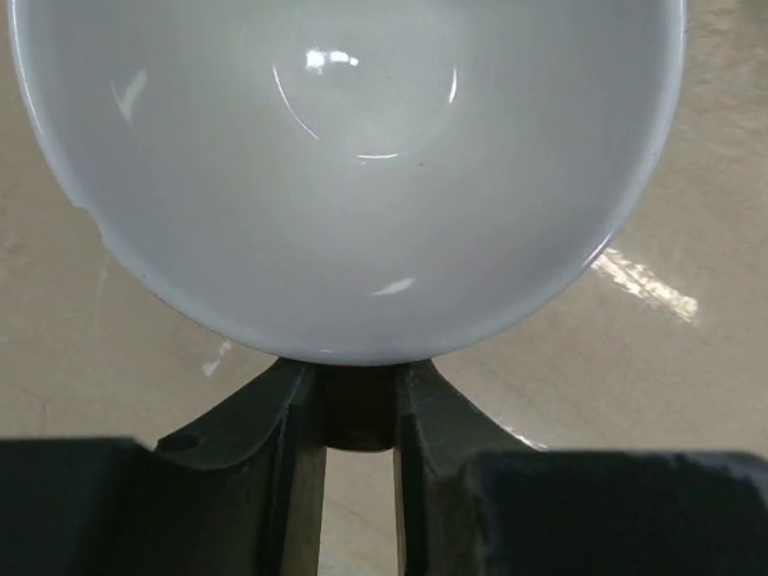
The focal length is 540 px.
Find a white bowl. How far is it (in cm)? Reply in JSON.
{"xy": [357, 135], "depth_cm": 14.7}
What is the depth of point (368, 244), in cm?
13.1
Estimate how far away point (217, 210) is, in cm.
12.3
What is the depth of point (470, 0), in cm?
13.3
